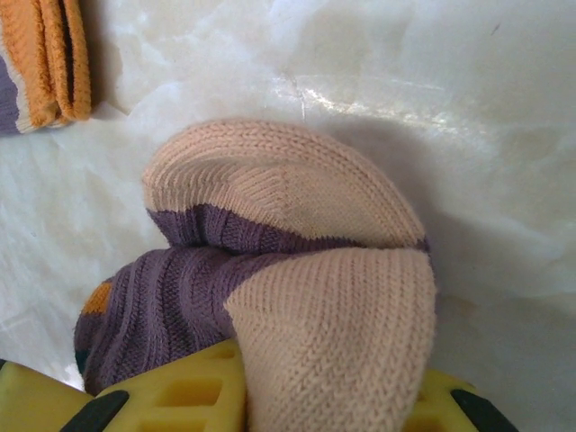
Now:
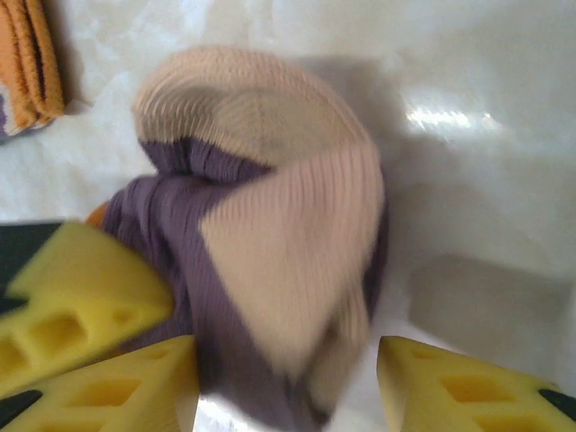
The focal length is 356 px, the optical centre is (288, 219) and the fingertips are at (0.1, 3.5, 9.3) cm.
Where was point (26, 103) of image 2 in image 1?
[48, 104]
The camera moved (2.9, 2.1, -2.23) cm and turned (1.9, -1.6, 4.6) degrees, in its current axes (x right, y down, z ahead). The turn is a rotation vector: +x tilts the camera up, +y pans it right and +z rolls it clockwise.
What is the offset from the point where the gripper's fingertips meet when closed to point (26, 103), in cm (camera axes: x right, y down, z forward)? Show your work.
Match in image 1: (48, 104)
Lens distortion: small
With the camera's turn undone = (48, 104) rotated by (-1.9, 1.6, -4.6) degrees = (57, 137)
Disparity in y = 137 - 103 = 34 px
Pixels from centre = 137 - 219 = -82 px
Depth = (focal length × move down - pixels from centre × move ahead) / disparity = (356 × 2.1 - (-82) × (-2.23)) / 34 = (747.6 - 182.86) / 34 = 564.74 / 34 = 16.6 cm
Right of the camera ≈ -12.4 cm
Down from the camera ≈ -5.5 cm
Offset = (right, down, depth) - fingertips = (-12.4, -5.5, 16.6) - (0.1, 3.5, 9.3) = (-12.5, -9.0, 7.3) cm
If I closed now, would that point be between the fingertips? no
